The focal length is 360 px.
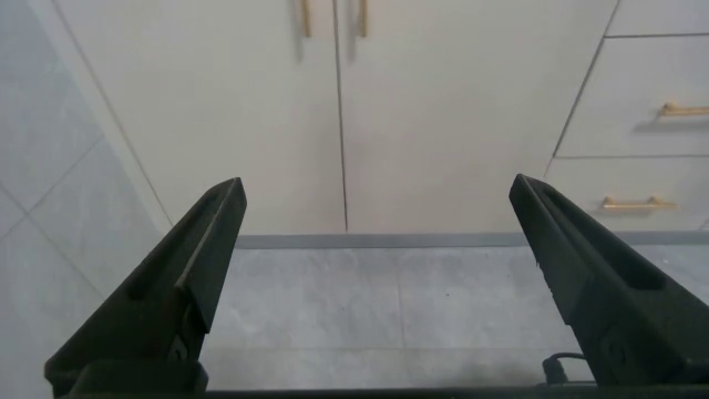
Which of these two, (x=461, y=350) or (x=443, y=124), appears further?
(x=461, y=350)

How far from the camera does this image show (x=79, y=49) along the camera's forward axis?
20.68 inches

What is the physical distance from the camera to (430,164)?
25.93 inches

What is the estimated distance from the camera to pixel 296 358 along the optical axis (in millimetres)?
729

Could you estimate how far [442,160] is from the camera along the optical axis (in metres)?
0.652

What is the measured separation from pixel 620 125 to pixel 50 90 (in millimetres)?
891

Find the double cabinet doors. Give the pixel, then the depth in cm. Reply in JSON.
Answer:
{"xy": [332, 100], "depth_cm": 57.5}

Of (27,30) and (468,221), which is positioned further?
(468,221)

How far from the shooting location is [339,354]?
0.734 meters

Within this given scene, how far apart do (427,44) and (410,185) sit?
257 millimetres

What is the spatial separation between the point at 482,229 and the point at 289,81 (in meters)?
0.493

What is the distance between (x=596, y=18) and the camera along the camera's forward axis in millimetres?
498

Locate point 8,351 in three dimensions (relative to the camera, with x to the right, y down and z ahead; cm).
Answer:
(-45.9, 19.8, 47.4)

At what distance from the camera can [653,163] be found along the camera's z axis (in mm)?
661

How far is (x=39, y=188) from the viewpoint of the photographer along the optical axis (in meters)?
0.509

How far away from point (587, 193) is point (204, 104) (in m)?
0.723

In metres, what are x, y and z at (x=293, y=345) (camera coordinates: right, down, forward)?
(-0.128, 0.295, 0.747)

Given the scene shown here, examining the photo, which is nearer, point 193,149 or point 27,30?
point 27,30
